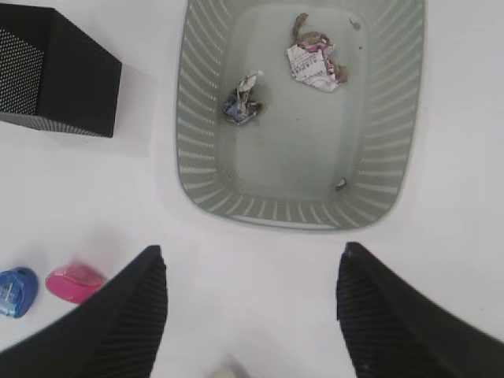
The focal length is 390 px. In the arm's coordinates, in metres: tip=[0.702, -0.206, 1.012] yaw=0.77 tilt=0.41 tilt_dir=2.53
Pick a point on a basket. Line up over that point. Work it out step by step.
Basket: pixel (196, 117)
Spot straight below the gripper: (265, 199)
Error right in the image: about -0.052 m
Error up in the image: about 0.066 m
Image right, in the arm's axes = (cos(yaw), sin(yaw)) = (cos(0.77), sin(0.77)) = (0.718, 0.696)
Image up, in the arm's axes = (-sin(yaw), cos(yaw)) = (-0.696, 0.718)
Move = error right * image right + error up * image up = -0.052 * (0.718, 0.696) + 0.066 * (-0.696, 0.718) = (-0.083, 0.011) m
Target = tip + move = (0.702, -0.206) + (-0.083, 0.011) = (0.619, -0.195) m
Distance to move = sqrt((-0.083)^2 + 0.011^2) = 0.084 m
Lined up to begin with (within 0.02 m)? 0.084 >= 0.02, so no
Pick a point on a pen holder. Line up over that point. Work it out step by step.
Pen holder: pixel (56, 74)
Spot straight below the gripper: (265, 199)
Error right in the image: about -0.135 m
Error up in the image: about 0.088 m
Image right, in the arm's axes = (cos(yaw), sin(yaw)) = (cos(0.77), sin(0.77)) = (0.718, 0.696)
Image up, in the arm's axes = (-sin(yaw), cos(yaw)) = (-0.696, 0.718)
Move = error right * image right + error up * image up = -0.135 * (0.718, 0.696) + 0.088 * (-0.696, 0.718) = (-0.158, -0.031) m
Target = tip + move = (0.702, -0.206) + (-0.158, -0.031) = (0.544, -0.237) m
Distance to move = sqrt((-0.158)^2 + (-0.031)^2) = 0.161 m
Lined up to begin with (within 0.02 m)? 0.161 >= 0.02, so no
